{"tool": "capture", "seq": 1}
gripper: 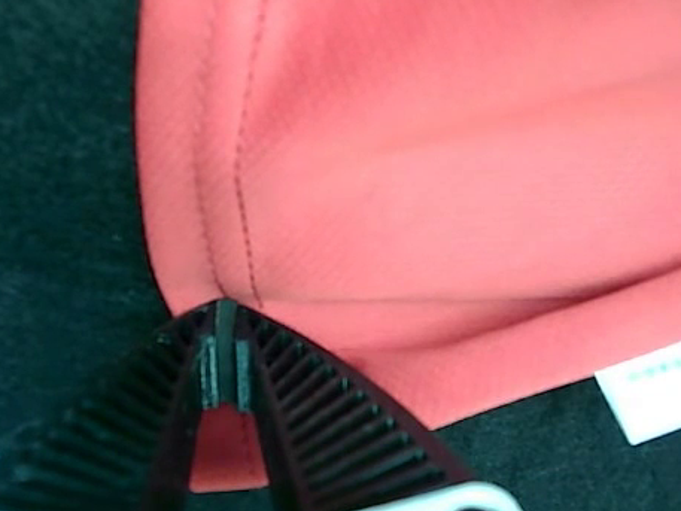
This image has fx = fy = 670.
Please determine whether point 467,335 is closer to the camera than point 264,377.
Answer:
No
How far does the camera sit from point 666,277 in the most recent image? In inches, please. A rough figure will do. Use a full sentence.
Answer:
The camera is separated from point 666,277 in the most recent image by 6 inches.
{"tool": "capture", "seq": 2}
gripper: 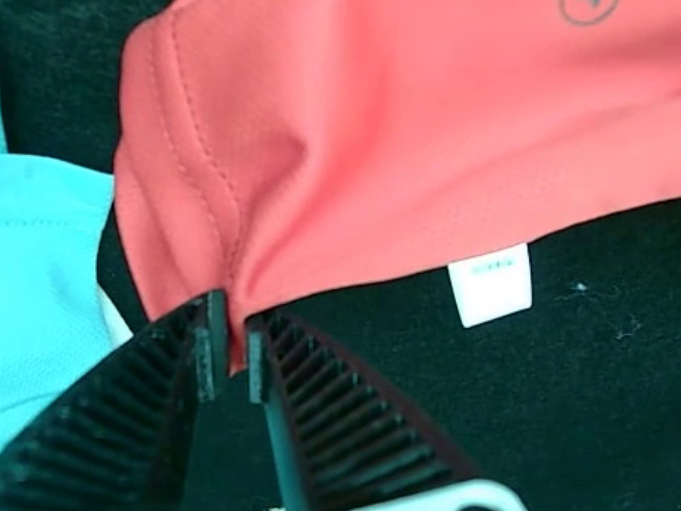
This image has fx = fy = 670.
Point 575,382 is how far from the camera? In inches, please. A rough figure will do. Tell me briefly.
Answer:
The picture puts point 575,382 at a depth of 9 inches.
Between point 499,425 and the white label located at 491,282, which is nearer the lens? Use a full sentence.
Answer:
Comparing how far the white label located at 491,282 and point 499,425 are from the camera, the nearer is the white label located at 491,282.
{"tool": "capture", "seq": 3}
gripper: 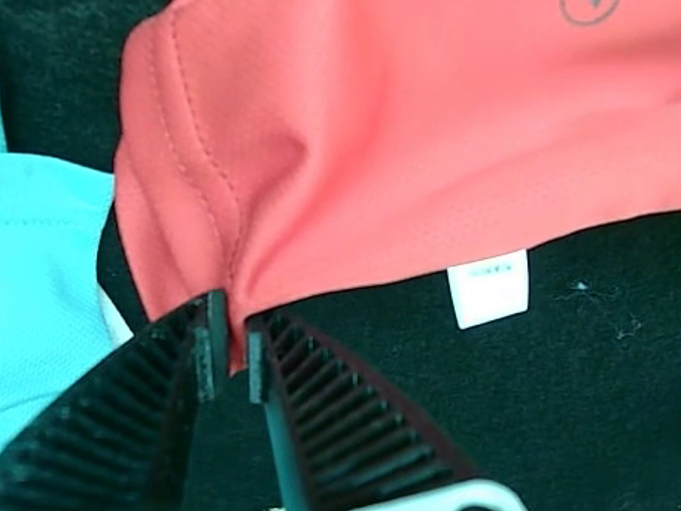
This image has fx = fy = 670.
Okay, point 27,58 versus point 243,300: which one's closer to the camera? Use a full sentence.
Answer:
Looking at point 27,58 and point 243,300, what sits nearer the lens is point 243,300.
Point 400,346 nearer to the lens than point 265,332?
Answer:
No
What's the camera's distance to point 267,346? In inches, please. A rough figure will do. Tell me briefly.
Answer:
Point 267,346 has a depth from the camera of 5 inches.
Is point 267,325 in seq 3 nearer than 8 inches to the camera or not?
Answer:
Yes
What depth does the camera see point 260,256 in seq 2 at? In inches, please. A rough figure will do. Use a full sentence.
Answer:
The range from the camera to point 260,256 in seq 2 is 6 inches.
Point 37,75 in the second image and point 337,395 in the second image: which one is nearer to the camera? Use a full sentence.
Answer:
Depth-wise, of point 37,75 in the second image and point 337,395 in the second image, the nearer is point 337,395 in the second image.
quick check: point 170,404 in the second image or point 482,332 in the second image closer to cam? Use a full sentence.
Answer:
Between point 170,404 in the second image and point 482,332 in the second image, the one more in the foreground is point 170,404 in the second image.
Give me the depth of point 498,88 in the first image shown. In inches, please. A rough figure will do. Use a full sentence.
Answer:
By my estimate, point 498,88 in the first image shown is 5 inches from the camera.
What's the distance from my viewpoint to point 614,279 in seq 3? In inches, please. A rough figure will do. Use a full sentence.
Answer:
From where the picture was taken, point 614,279 in seq 3 is about 9 inches away.
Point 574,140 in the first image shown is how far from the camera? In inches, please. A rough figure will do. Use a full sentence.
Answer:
Point 574,140 in the first image shown appears at a camera distance of 5 inches.
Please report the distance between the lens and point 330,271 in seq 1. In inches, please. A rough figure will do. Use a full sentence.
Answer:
Looking through the camera, point 330,271 in seq 1 is about 5 inches away.
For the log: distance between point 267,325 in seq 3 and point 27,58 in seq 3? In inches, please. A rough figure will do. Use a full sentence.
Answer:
Point 267,325 in seq 3 and point 27,58 in seq 3 sit about 4 inches from each other.
